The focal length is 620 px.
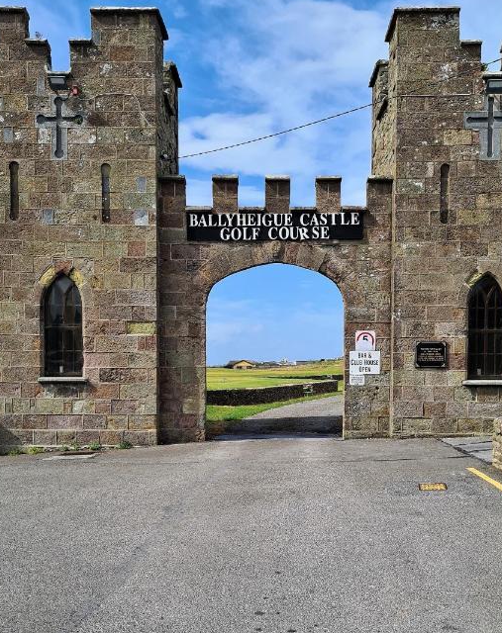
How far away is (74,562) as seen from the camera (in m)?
5.90

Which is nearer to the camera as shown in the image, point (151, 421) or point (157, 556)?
point (157, 556)

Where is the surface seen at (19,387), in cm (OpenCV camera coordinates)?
(-496, 153, 1357)

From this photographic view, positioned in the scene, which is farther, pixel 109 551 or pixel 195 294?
pixel 195 294

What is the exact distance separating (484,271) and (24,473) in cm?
999

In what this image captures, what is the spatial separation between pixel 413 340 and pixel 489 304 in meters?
1.90

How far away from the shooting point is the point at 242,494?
339 inches

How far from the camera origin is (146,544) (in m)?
6.41

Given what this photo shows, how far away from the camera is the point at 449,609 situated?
15.0 ft

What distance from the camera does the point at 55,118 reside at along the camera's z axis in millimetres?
13757

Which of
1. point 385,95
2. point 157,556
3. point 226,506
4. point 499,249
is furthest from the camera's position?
point 385,95

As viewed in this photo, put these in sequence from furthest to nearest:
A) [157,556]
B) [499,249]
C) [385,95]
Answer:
[385,95] → [499,249] → [157,556]

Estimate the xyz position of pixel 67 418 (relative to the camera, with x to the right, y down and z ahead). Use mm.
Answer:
(-3917, 2206, 13484)

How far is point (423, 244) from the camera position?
44.1 feet

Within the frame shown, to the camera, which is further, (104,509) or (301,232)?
(301,232)

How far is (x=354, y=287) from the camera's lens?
13.7 meters

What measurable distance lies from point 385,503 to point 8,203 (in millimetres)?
10347

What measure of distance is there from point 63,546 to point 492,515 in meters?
4.77

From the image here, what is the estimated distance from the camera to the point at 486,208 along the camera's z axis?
43.9ft

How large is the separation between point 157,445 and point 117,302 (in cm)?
321

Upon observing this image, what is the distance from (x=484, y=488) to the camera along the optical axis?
8.41 metres

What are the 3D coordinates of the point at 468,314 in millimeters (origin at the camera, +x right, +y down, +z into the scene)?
(4751, -49, 13438)

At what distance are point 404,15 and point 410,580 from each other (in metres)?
12.2
